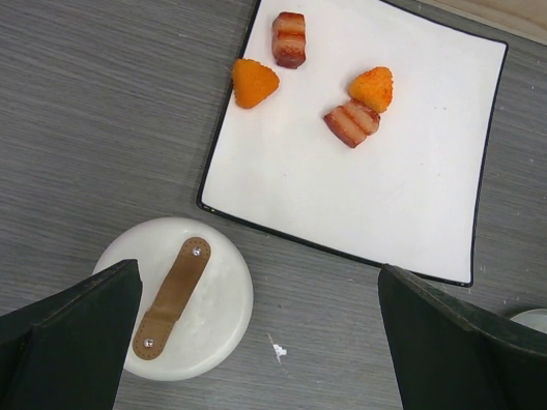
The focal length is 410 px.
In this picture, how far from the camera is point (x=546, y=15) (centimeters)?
About 35.9 centimeters
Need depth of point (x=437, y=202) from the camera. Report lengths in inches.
About 12.7 inches
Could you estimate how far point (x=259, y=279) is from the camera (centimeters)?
About 29.3 centimeters
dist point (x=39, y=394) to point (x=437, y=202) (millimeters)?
About 304 millimeters
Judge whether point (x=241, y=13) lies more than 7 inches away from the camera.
Yes
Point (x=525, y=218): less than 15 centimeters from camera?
No
